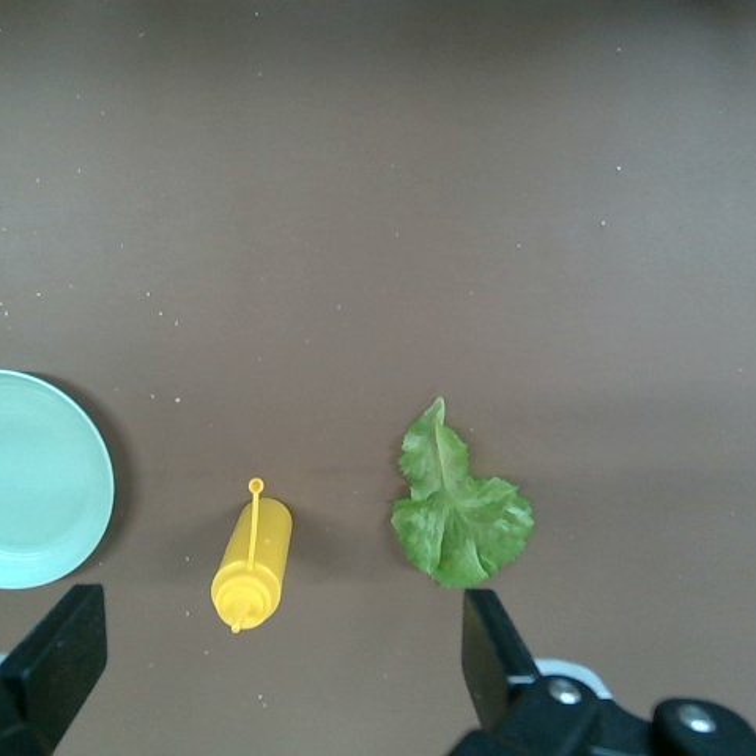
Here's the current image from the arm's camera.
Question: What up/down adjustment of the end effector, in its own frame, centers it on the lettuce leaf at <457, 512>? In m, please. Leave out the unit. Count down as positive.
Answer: 0.100

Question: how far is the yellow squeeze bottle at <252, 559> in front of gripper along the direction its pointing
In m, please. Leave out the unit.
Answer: 0.247

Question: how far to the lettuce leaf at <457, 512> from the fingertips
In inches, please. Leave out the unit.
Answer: 15.7

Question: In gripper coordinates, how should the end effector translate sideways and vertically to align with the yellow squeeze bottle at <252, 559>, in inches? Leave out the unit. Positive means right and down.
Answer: [-1.6, 3.6]

